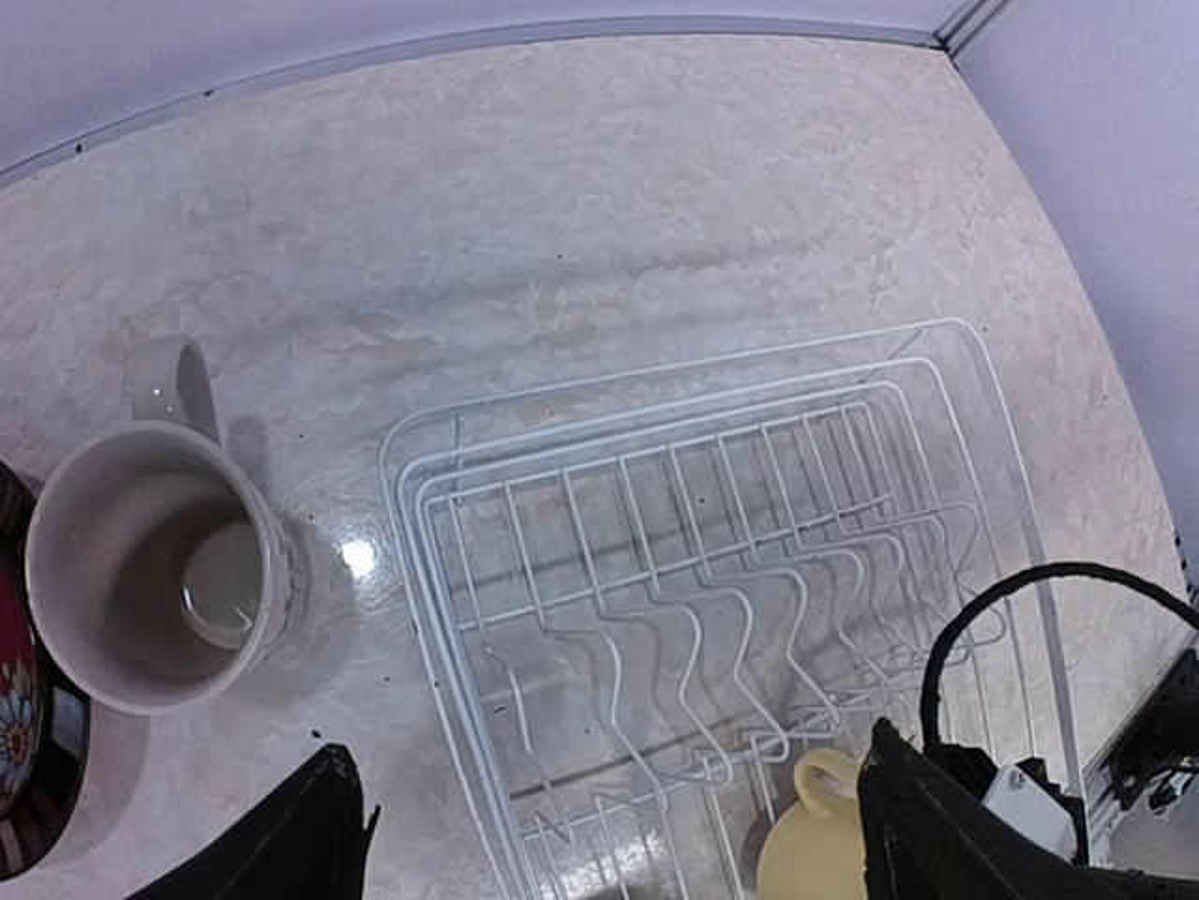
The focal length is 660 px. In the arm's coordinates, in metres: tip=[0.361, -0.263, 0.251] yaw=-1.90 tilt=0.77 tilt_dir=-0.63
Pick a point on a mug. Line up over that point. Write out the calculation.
Mug: at (163, 572)
Going straight down, the gripper lands at: (476, 678)
Gap right in the picture ≈ -0.155 m
Gap up in the picture ≈ 0.042 m
Picture right, in the arm's axes = (cos(yaw), sin(yaw)) = (cos(-1.90), sin(-1.90)) = (-0.323, -0.946)
Picture up, in the arm's axes = (-sin(yaw), cos(yaw)) = (0.946, -0.323)
Move = gap right × picture right + gap up × picture up = -0.155 × (-0.323, -0.946) + 0.042 × (0.946, -0.323) = (0.090, 0.133) m
Goal = tip + move = (0.361, -0.263) + (0.090, 0.133) = (0.451, -0.130) m
Length of the move = √(0.090² + 0.133²) = 0.161 m
Lined up before the move (within 0.02 m)? 0.161 ≥ 0.02, so no
